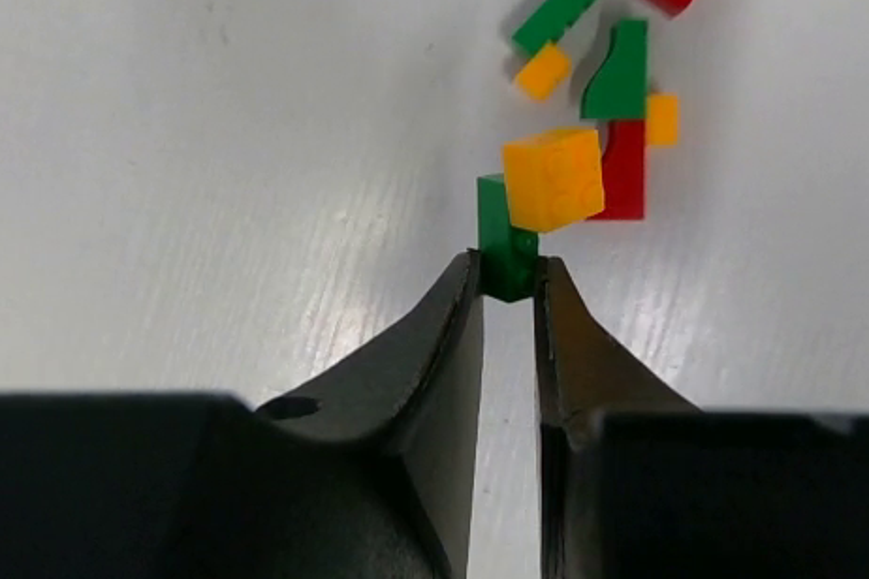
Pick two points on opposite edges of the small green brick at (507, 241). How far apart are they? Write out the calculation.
Actual span ≈ 2.1 cm
Edges: (506, 195), (509, 301)
Apparent span = √((509 − 506)² + (301 − 195)²) = 106 px
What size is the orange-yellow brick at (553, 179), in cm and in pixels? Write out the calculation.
Actual span ≈ 1.8 cm
Edges: (547, 132), (561, 227)
Apparent span = √((561 − 547)² + (227 − 132)²) = 96 px
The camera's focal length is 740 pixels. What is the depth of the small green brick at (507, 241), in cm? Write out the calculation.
Distance = focal length × actual span / apparent span = 740 × 2.1 / 106 = 14.7 cm
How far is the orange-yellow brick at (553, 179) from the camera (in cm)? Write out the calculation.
Distance = focal length × actual span / apparent span = 740 × 1.8 / 96 = 13.9 cm
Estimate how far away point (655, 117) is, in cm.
23.4
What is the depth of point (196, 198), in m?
0.237
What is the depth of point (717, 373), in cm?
25.3
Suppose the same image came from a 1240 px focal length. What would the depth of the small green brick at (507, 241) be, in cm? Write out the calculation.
Distance = focal length × actual span / apparent span = 1240 × 2.1 / 106 = 24.6 cm
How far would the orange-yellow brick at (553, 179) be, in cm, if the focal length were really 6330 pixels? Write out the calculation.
Distance = focal length × actual span / apparent span = 6330 × 1.8 / 96 = 118.7 cm
